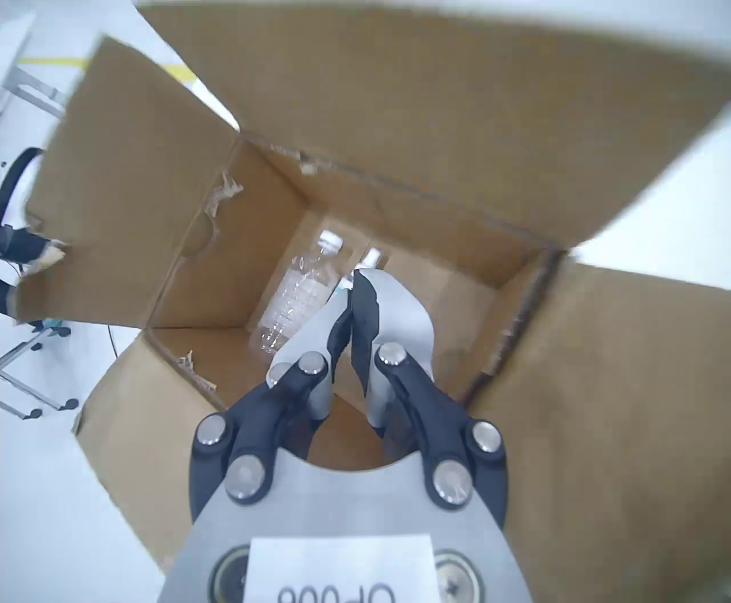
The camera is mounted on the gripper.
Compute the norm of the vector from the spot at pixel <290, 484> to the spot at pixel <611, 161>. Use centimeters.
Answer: Around 16.0 cm.
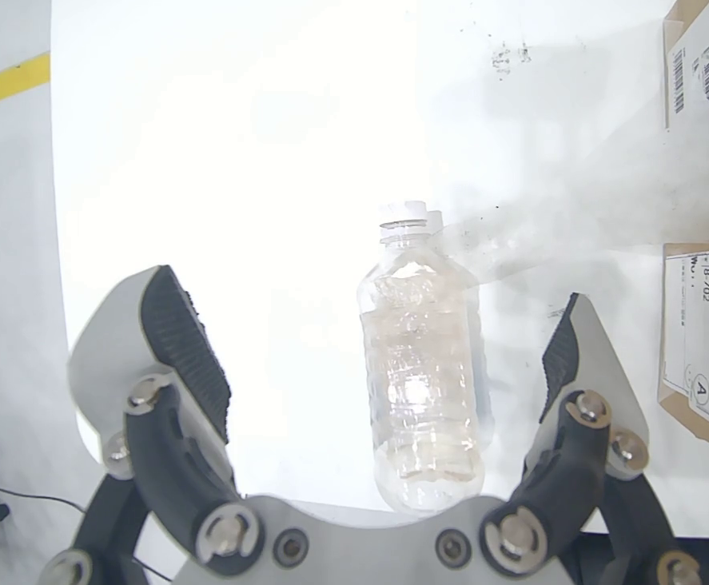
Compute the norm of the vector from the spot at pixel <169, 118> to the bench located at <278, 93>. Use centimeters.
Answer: Around 10.0 cm.
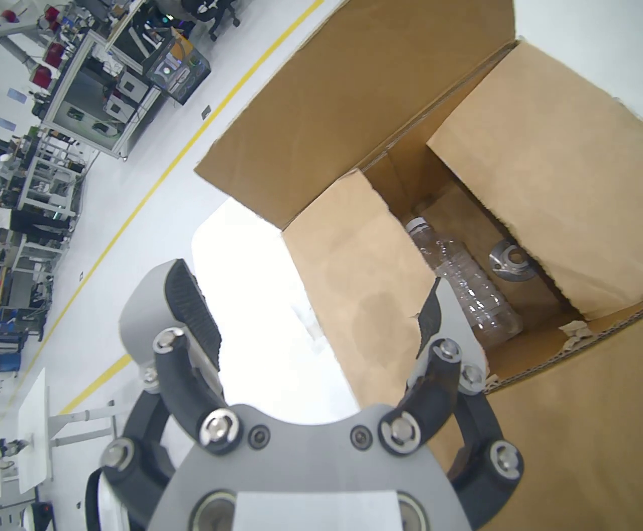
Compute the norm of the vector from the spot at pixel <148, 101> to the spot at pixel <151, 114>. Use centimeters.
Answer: Around 29.3 cm.
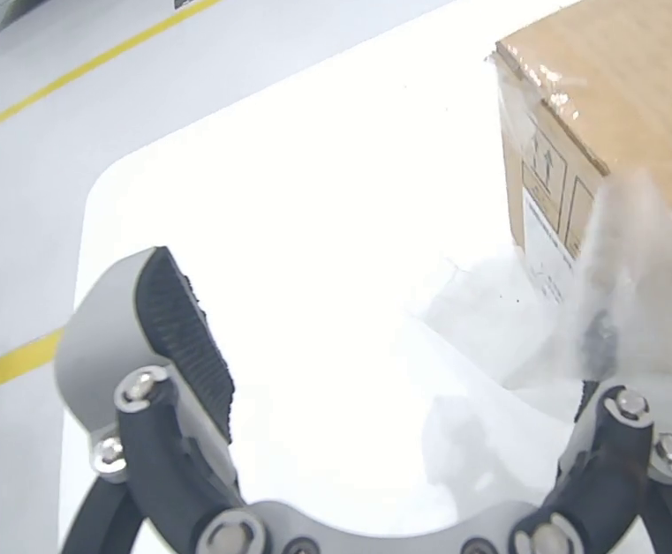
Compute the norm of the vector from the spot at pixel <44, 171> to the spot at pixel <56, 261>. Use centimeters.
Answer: Around 52.1 cm.
